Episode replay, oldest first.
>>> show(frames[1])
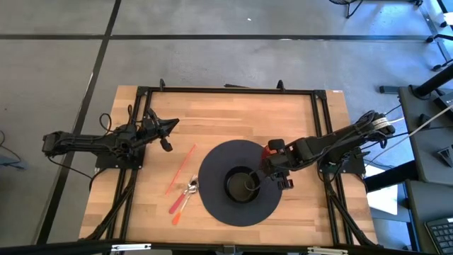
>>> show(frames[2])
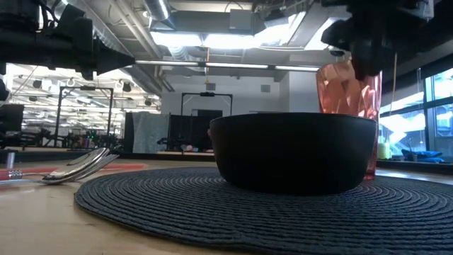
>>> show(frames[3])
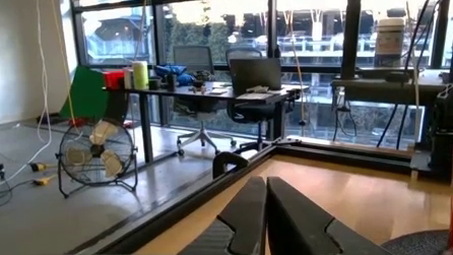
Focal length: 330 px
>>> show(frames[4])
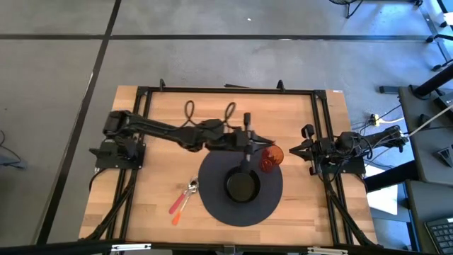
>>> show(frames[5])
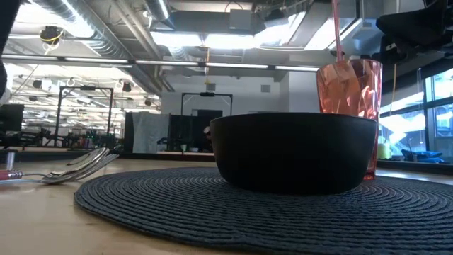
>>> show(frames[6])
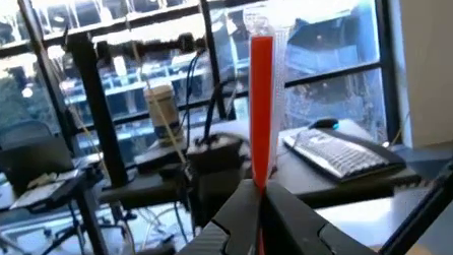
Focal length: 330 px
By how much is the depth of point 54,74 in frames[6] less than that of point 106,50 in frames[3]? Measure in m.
1.29
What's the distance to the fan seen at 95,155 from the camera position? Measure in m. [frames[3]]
2.36
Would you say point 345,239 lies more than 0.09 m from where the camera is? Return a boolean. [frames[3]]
false
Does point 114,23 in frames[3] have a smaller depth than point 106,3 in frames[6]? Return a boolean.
false
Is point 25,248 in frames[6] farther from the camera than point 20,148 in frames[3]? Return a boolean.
false
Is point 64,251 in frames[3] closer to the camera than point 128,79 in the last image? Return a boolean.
true
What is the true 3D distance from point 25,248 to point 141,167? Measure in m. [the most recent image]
2.43
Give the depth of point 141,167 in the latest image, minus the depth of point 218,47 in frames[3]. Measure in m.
-2.85
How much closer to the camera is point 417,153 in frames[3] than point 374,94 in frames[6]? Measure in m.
2.34
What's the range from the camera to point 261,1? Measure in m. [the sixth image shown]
2.95
